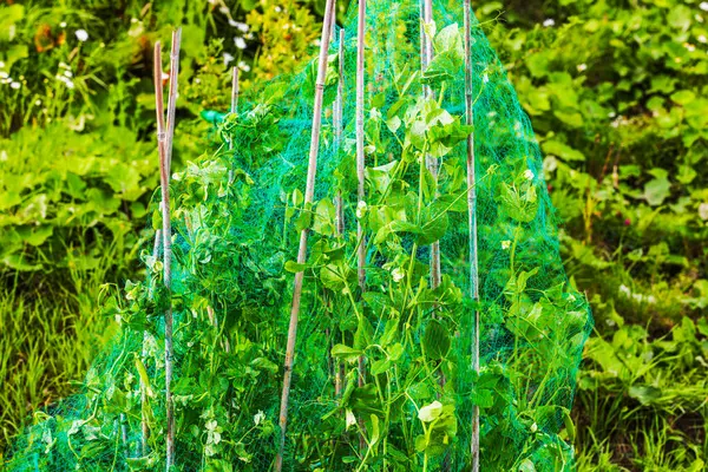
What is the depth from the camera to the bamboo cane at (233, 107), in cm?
458.0
